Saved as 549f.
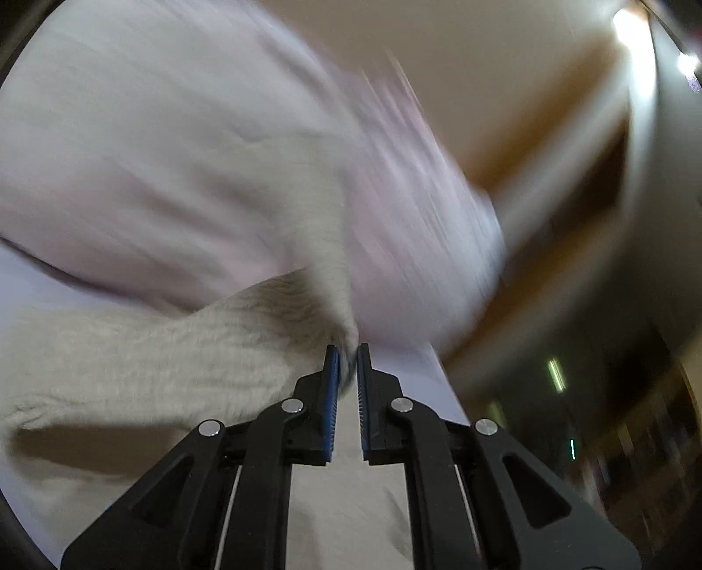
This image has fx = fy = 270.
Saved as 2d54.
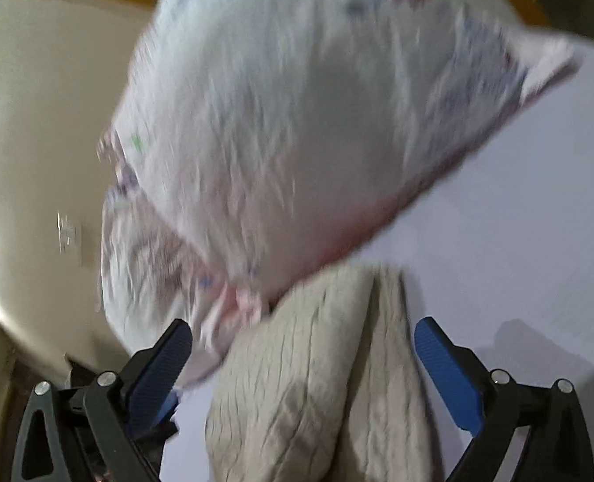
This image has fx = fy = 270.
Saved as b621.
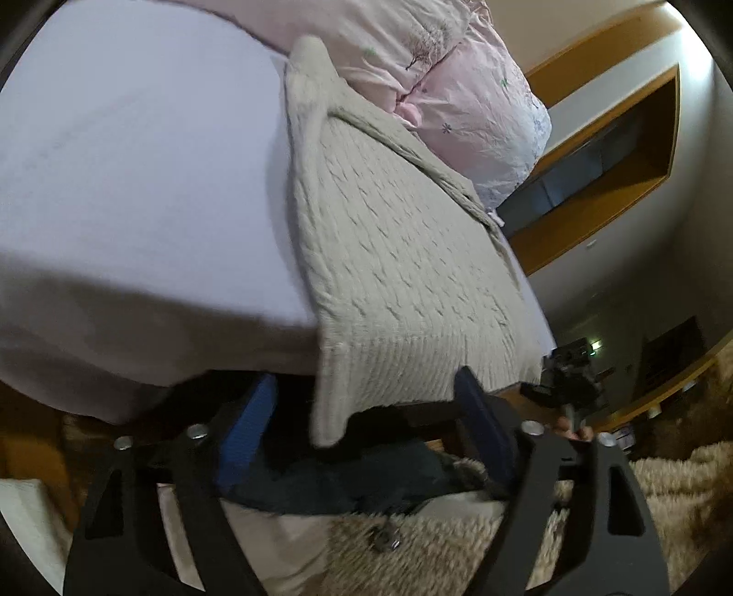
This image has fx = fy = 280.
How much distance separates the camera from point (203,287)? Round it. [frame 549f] About 12 inches.
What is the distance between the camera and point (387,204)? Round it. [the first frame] About 15 inches.
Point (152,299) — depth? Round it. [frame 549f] About 10 inches.
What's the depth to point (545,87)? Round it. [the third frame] About 22 inches.
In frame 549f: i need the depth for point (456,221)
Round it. About 18 inches.
